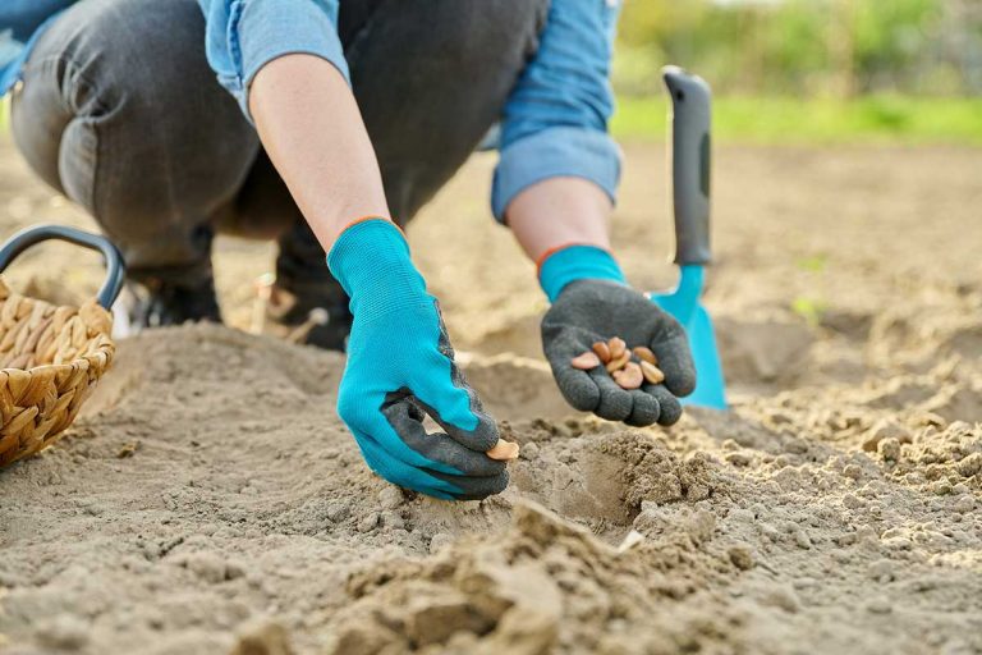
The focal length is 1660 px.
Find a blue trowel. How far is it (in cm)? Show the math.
Position in the image: (693, 228)
Opposite edges: (685, 72), (701, 404)
Span in the image = sqrt((701 - 685)**2 + (404 - 72)**2) = 332 px
Real span ~ 27.0 cm
Distance = focal length * real span / span in the image = 1660 * 27.0 / 332 = 135.0 cm
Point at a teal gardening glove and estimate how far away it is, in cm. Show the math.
Position in the image: (407, 375)
Opposite edges: (353, 224), (453, 498)
Span in the image = sqrt((453 - 353)**2 + (498 - 224)**2) = 292 px
Real span ~ 17.1 cm
Distance = focal length * real span / span in the image = 1660 * 17.1 / 292 = 97.2 cm
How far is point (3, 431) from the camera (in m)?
1.01
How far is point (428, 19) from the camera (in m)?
1.28
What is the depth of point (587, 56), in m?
1.33
